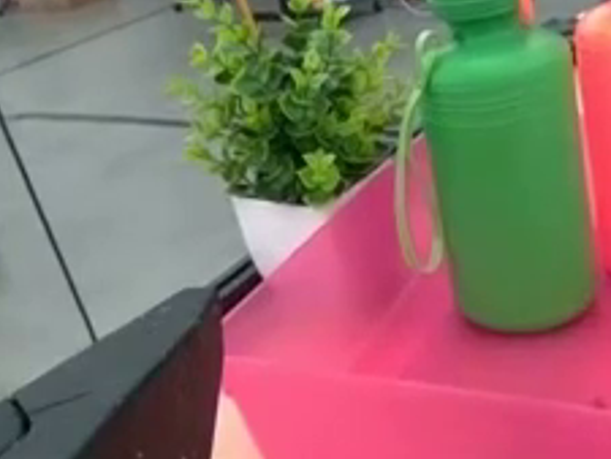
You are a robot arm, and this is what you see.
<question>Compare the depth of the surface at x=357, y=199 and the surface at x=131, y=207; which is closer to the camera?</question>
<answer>surface at x=357, y=199</answer>
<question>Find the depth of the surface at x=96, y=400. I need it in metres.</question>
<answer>0.08</answer>
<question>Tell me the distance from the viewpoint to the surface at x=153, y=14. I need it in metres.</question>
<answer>5.20</answer>
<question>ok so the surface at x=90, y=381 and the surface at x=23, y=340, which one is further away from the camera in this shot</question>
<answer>surface at x=23, y=340</answer>
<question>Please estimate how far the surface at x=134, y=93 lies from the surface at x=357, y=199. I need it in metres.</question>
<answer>3.63</answer>
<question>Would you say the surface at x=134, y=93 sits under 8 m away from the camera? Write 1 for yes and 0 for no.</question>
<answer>1</answer>
